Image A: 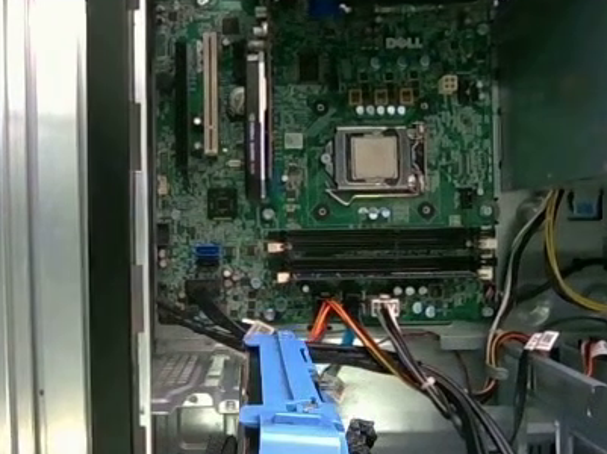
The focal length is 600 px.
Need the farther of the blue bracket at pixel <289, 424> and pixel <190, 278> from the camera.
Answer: Pixel <190, 278>.
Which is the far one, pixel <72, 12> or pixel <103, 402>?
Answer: Pixel <72, 12>.
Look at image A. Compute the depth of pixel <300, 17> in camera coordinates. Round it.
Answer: 43 cm.
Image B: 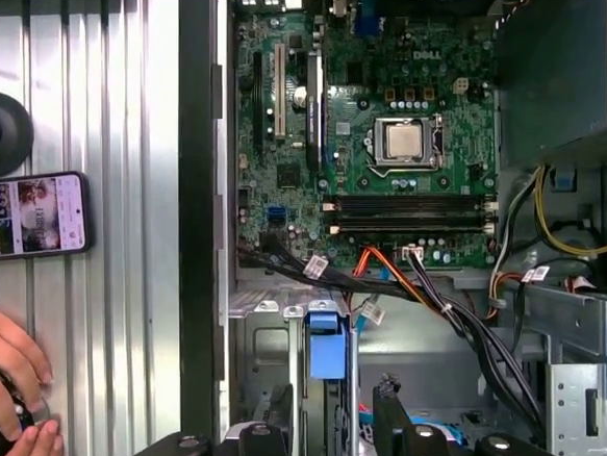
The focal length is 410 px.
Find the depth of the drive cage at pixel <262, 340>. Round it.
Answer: 40 cm.
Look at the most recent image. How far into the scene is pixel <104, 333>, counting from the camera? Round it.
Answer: 41 cm.
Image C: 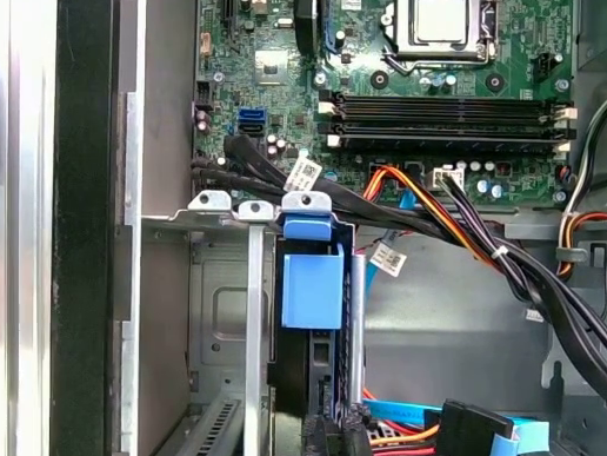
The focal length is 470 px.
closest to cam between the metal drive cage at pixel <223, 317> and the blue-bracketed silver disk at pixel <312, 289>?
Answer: The blue-bracketed silver disk.
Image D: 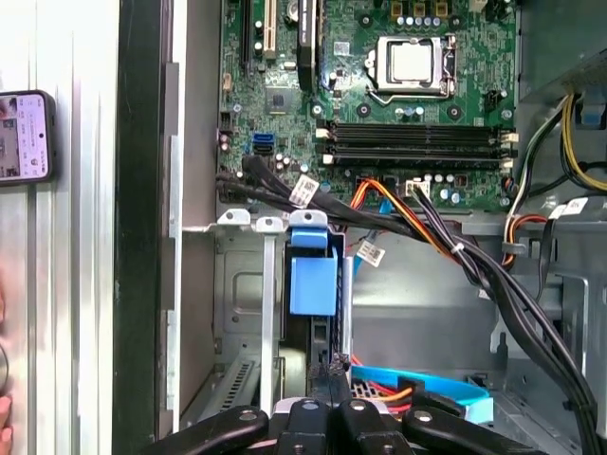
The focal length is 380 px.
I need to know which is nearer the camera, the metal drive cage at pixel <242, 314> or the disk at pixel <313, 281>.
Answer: The disk.
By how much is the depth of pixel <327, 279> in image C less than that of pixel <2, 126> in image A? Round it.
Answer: 27 cm.
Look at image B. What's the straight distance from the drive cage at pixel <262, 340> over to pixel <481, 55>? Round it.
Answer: 35 cm.
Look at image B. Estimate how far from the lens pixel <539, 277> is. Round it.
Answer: 31 cm.
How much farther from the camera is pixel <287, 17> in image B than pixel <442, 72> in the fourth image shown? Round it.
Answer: 9 cm.
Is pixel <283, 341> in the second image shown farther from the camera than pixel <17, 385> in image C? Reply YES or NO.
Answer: YES.
